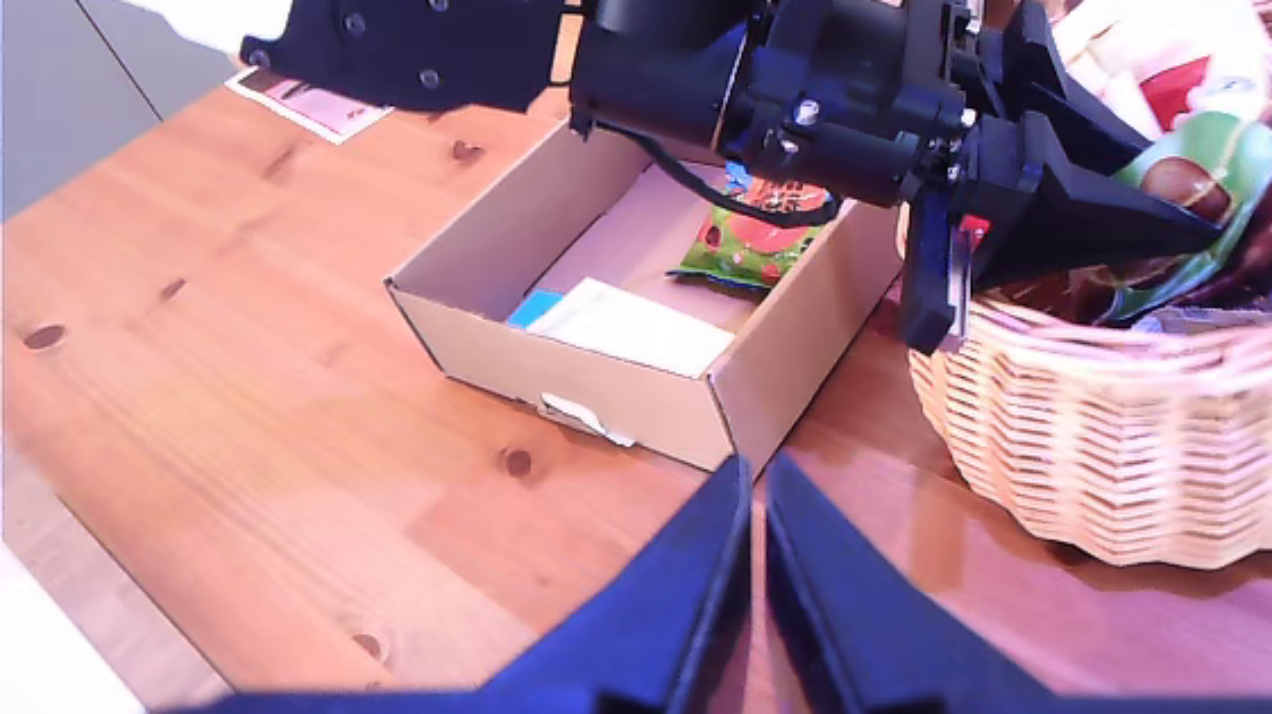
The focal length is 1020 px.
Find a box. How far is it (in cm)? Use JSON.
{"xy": [581, 209], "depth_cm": 59.1}
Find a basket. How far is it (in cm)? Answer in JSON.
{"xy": [1196, 452], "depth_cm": 30.2}
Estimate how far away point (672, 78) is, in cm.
29.1
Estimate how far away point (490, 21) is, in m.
0.269
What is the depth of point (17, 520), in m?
0.536
